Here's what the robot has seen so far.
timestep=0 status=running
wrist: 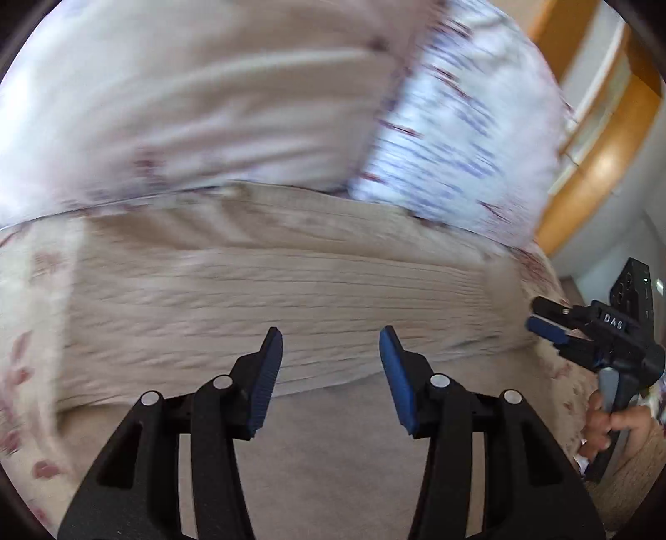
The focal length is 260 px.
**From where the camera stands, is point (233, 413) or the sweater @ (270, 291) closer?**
point (233, 413)

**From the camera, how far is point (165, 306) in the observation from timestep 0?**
15.5 cm

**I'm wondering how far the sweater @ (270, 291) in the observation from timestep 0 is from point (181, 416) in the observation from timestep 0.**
13.5 cm

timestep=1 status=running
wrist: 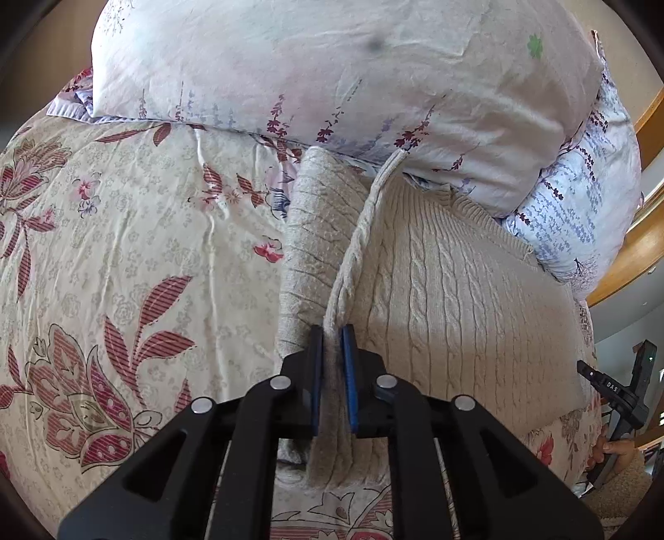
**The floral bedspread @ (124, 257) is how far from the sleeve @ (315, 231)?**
11.4 cm

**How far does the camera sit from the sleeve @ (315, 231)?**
14.2 cm

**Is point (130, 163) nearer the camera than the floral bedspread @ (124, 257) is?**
no

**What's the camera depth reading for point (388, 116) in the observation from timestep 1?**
15.6 cm

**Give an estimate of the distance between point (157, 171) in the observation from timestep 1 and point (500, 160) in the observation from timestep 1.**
29.7 cm

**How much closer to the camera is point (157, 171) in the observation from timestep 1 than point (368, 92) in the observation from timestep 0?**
6.6 cm

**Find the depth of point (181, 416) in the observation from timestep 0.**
6.4 cm

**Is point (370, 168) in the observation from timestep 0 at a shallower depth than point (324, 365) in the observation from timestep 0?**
no

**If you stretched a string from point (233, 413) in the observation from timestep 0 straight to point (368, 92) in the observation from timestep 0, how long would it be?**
26.8 cm

